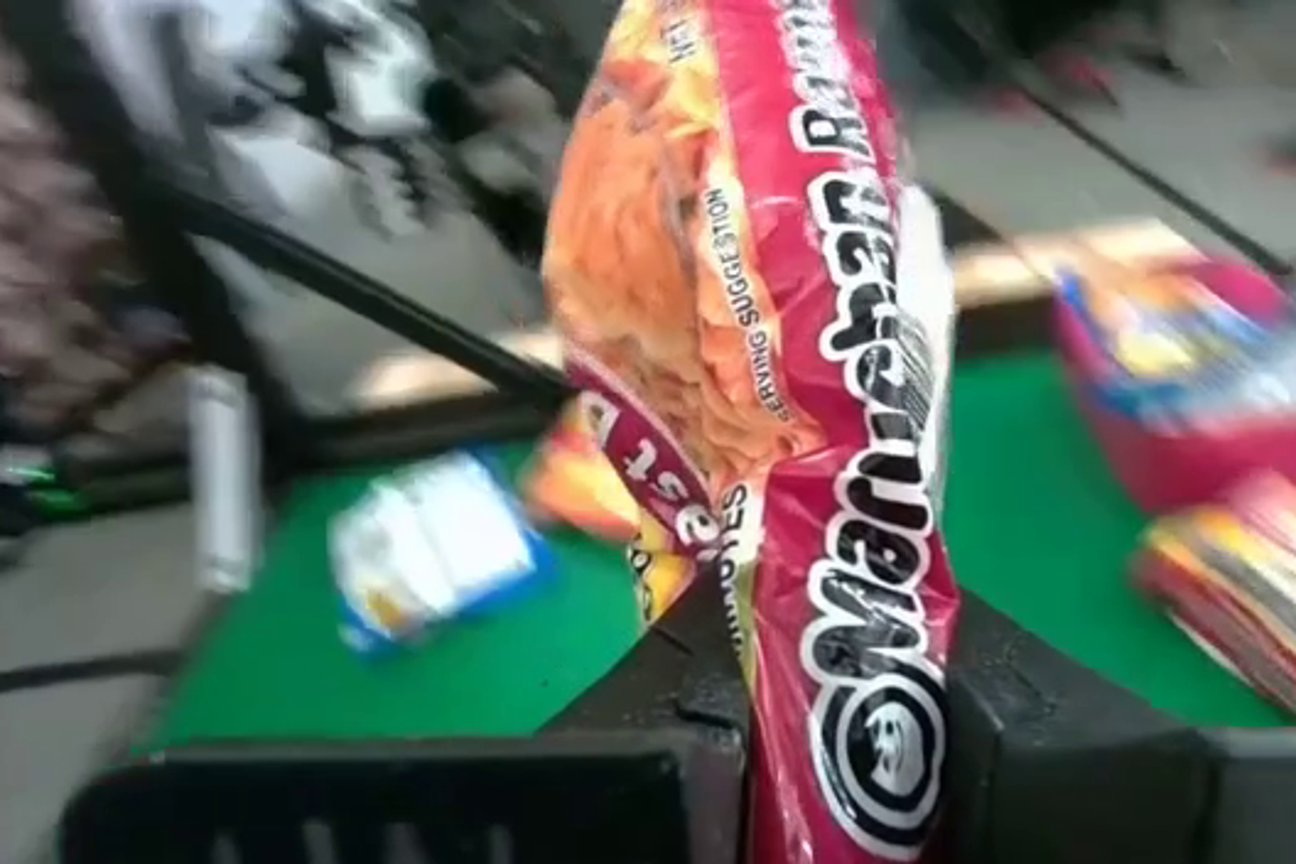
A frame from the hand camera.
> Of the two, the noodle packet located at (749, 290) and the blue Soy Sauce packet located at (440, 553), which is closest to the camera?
noodle packet
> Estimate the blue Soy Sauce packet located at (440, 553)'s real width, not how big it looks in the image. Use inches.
5
